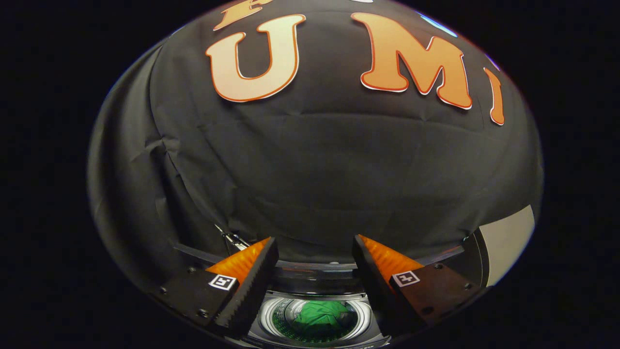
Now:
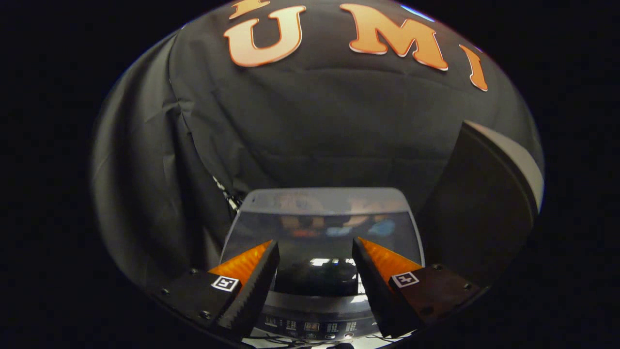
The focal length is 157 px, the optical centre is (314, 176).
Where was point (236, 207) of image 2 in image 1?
[233, 242]
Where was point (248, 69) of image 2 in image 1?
[236, 105]
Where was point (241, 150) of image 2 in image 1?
[235, 193]
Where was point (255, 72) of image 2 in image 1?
[244, 111]
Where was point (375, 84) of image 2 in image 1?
[387, 133]
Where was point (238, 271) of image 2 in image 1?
on the gripper
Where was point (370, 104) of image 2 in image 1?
[378, 157]
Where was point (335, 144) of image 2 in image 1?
[334, 198]
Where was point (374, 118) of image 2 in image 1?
[379, 173]
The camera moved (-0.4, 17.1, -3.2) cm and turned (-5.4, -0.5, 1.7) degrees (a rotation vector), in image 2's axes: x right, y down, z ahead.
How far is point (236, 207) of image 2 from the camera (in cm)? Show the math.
Match in image 1: (233, 242)
Lens distortion: too large to triangulate
Depth by eye: about 85.9 cm
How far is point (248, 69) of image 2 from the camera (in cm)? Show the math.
Match in image 1: (236, 105)
Lens distortion: too large to triangulate
Depth by eye: about 39.0 cm
